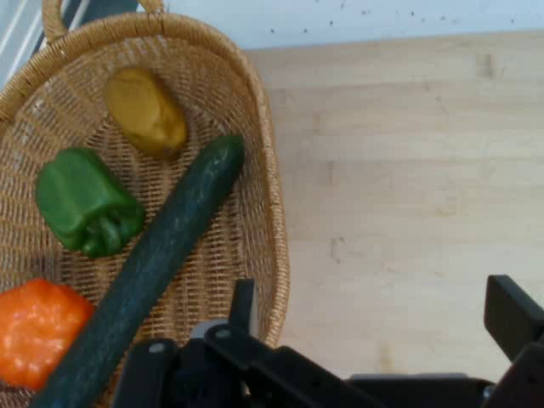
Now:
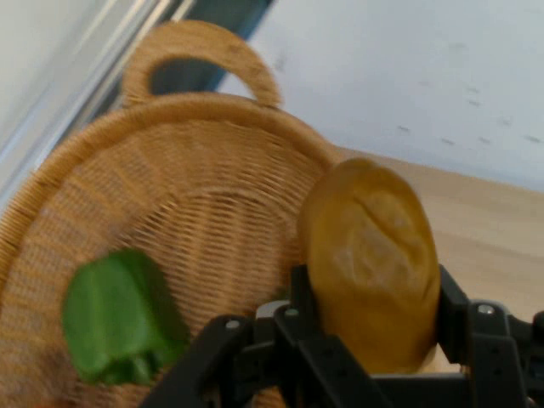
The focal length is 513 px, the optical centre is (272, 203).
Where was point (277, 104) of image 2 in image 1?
[160, 8]
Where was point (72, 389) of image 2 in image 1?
[60, 280]
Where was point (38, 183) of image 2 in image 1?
out of view
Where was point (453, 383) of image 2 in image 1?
on the gripper
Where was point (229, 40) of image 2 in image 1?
out of view
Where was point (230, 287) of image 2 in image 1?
[167, 167]
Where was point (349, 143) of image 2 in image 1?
hidden
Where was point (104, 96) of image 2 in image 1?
hidden
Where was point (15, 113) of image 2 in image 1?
out of view
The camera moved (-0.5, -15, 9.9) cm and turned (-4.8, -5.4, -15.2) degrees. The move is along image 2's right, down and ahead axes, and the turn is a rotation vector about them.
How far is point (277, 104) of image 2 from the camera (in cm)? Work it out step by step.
In image 1: (160, 8)
Lens distortion: small
With the camera's turn undone = (160, 8) rotated by (4.8, 5.4, 15.2) degrees = (268, -57)
Shift in y = -57 - 104 = -161 px
Pixels from centre = -57 - 203 = -260 px
Depth = (focal length * move down - pixels from centre * move ahead) / shift = (513 * (-15) - (-260) * 9.9) / (-161) = (-7695 - (-2574)) / (-161) = -5121 / (-161) = 31.8 cm
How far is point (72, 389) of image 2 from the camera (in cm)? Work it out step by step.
In image 1: (60, 280)
Lens distortion: small
With the camera's turn undone = (60, 280) rotated by (4.8, 5.4, 15.2) degrees = (108, 185)
Shift in y = 185 - 389 = -204 px
Pixels from centre = 185 - 203 = -18 px
Depth = (focal length * move down - pixels from centre * move ahead) / shift = (513 * (-15) - (-18) * 9.9) / (-204) = (-7695 - (-178.2)) / (-204) = -7516.8 / (-204) = 36.8 cm
